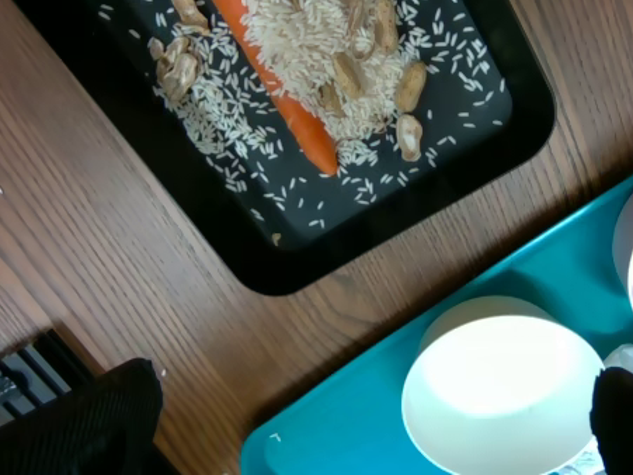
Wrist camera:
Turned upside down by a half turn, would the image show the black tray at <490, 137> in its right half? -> no
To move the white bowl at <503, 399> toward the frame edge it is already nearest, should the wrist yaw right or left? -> left
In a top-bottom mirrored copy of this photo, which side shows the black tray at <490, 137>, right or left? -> right
